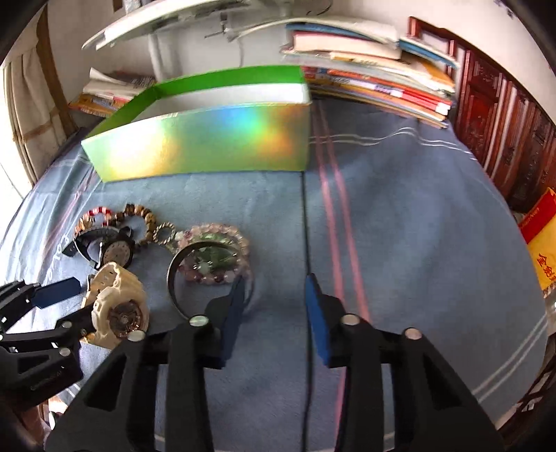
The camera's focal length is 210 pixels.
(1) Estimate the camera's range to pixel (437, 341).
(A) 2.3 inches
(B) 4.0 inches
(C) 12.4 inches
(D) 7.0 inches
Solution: B
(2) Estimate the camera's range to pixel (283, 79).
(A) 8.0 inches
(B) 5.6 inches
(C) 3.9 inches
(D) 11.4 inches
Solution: D
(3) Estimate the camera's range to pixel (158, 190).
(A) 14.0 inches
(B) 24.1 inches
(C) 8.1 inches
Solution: C
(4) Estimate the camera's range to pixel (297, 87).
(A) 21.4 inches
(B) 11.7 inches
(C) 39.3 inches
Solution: B
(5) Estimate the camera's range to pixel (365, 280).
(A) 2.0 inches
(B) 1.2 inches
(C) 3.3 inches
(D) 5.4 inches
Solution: D
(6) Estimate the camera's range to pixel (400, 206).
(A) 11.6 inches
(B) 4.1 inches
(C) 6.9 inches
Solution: C
